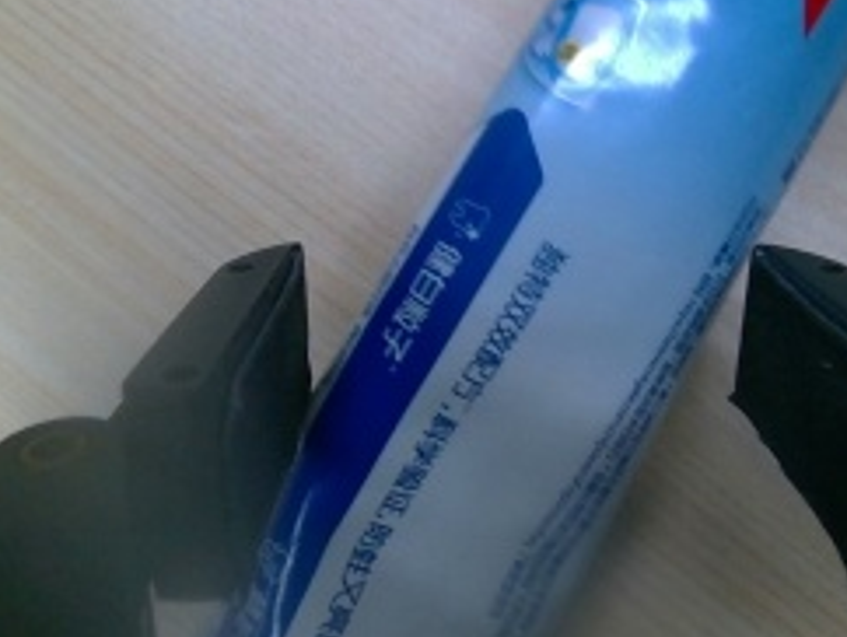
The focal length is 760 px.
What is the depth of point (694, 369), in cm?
12.2
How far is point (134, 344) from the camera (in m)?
0.126
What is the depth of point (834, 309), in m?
0.077
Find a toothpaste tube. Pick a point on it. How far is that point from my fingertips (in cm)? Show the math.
Where the fingertips would meet: pixel (517, 295), depth ~ 11.2 cm
Toothpaste tube: pixel (593, 267), depth ~ 9.4 cm
Forward = object depth - fingertip depth = 9.4 - 11.2 = -1.8 cm
Right of the fingertips ~ 0.8 cm
Down from the fingertips ~ -0.4 cm
Distance = sqrt(forward**2 + right**2 + down**2) = sqrt((-1.8)**2 + 0.8**2 + (-0.4)**2) = 2.0 cm
